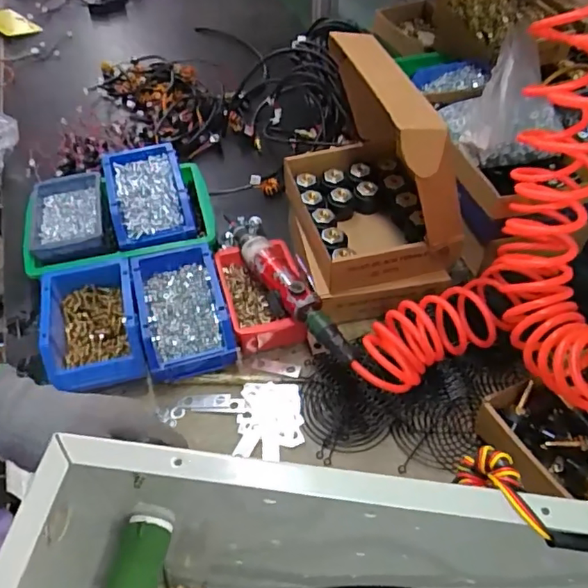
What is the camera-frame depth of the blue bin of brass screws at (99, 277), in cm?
65.0
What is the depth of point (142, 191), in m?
0.713
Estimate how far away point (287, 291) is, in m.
0.626
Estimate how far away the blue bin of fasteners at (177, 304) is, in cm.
66.9
